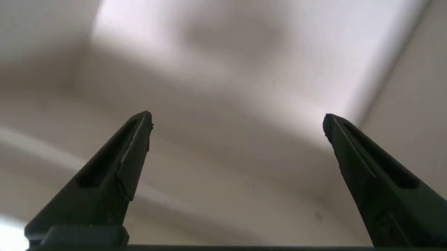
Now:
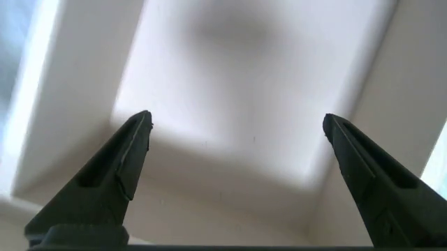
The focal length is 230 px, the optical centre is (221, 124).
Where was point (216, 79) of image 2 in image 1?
[210, 49]
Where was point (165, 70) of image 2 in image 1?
[146, 29]
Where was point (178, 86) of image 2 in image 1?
[161, 51]
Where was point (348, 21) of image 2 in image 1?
out of view
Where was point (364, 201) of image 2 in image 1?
on the gripper
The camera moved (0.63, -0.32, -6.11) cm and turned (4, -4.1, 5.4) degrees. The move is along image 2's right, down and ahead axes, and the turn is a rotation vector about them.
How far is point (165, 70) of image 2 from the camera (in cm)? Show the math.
Same point in image 1: (146, 29)
Lens distortion: small
Corrected for the turn = (146, 29) rotated by (-4, 4.1, -5.4) degrees = (158, 55)
Disparity in y = 55 - 70 = -15 px
Pixels from centre = 55 - 124 = -69 px
Depth = (focal length * move down - pixels from centre * move ahead) / disparity = (230 * (-0.32) - (-69) * (-6.11)) / (-15) = (-73.6 - 421.59) / (-15) = -495.19 / (-15) = 33.0 cm
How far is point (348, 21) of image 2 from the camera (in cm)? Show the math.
Same point in image 1: out of view, so can't triangulate
Estimated depth: about 29.5 cm
